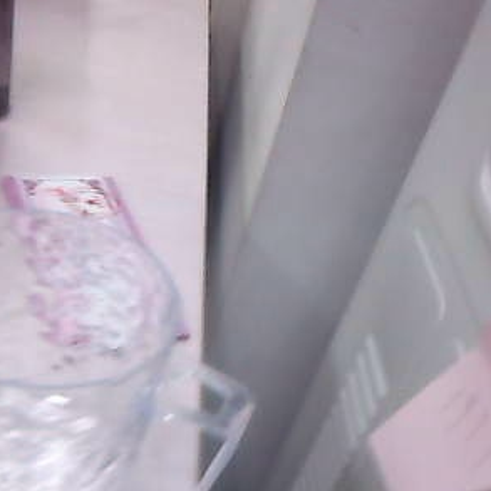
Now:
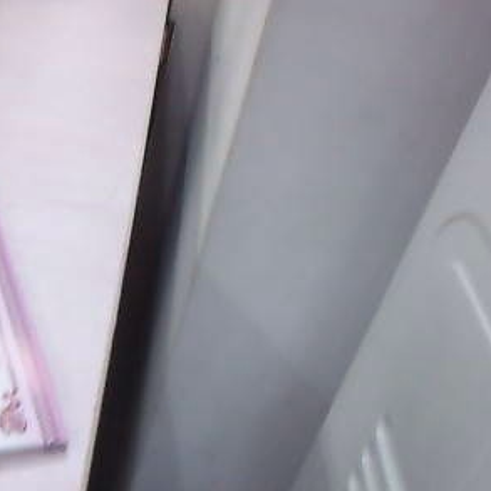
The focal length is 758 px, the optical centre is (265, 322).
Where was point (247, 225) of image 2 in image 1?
[281, 205]
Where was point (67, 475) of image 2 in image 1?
[194, 352]
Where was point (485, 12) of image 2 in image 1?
[436, 68]
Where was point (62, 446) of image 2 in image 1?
[187, 336]
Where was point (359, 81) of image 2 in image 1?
[356, 110]
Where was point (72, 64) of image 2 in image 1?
[148, 86]
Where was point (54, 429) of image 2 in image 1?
[180, 329]
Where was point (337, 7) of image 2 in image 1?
[341, 65]
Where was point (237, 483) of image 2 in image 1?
[271, 390]
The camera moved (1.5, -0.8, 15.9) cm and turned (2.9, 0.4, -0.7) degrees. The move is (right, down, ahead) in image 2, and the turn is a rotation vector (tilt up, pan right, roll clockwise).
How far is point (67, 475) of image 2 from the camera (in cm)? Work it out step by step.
Match in image 1: (194, 352)
Lens distortion: small
Without the rotation = (194, 352) rotated by (-2.9, -0.4, 0.7) degrees = (188, 390)
Parallax in x = 188 - 67 = 121 px
Pixels from centre = 188 - 265 = -77 px
Depth = (focal length · move right - pixels from centre · move ahead) / parallax = (758 · 1.5 - (-77) · 15.9) / 121 = (1137 - (-1224.3)) / 121 = 2361.3 / 121 = 19.5 cm
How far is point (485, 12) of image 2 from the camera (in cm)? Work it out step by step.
Match in image 1: (436, 68)
Lens distortion: small
Without the rotation = (436, 68) rotated by (-2.9, -0.4, 0.7) degrees = (431, 112)
Parallax in y = 112 - 12 = 100 px
Pixels from centre = 112 - 322 = -210 px
Depth = (focal length · move down - pixels from centre · move ahead) / parallax = (758 · (-0.8) - (-210) · 15.9) / 100 = (-606.4 - (-3339)) / 100 = 2732.6 / 100 = 27.3 cm
